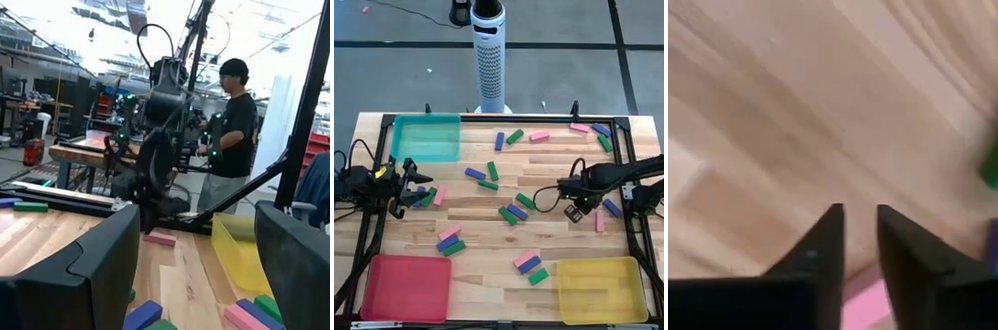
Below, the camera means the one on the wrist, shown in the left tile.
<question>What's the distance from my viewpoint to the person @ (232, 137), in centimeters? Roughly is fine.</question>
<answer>Somewhere near 180 cm.</answer>
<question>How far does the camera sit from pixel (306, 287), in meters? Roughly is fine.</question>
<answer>Around 0.07 m.</answer>
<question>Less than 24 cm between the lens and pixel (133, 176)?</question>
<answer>no</answer>
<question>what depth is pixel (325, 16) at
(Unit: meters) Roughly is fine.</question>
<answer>Somewhere near 0.70 m.</answer>
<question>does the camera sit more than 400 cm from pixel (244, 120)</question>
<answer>no</answer>
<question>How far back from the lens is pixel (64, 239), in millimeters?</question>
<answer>It's 602 mm away.</answer>
